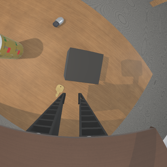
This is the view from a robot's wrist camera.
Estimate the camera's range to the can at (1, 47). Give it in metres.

0.127 metres

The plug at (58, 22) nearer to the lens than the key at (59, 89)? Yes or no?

Yes

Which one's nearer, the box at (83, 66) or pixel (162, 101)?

The box at (83, 66)

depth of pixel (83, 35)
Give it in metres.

0.282 metres

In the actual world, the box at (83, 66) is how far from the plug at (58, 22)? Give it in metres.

0.155 metres

